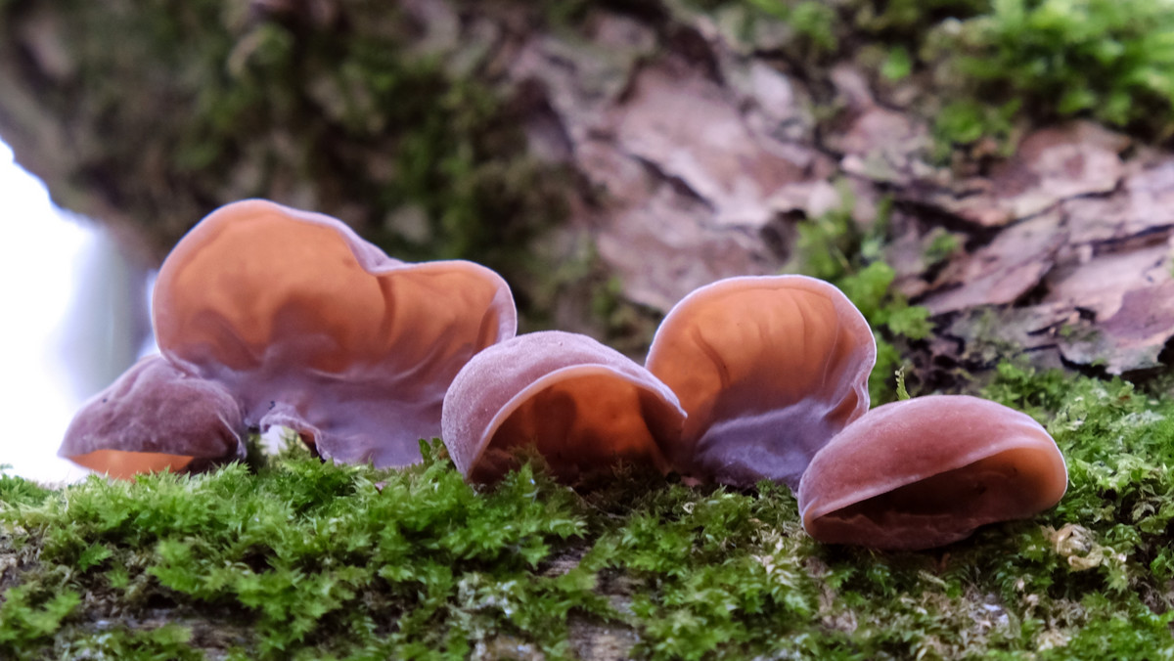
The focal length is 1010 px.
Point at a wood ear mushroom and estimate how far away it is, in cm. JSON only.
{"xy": [929, 473], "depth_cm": 13.5}
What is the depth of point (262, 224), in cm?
18.2
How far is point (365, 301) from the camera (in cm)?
19.2
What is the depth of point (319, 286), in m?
0.191
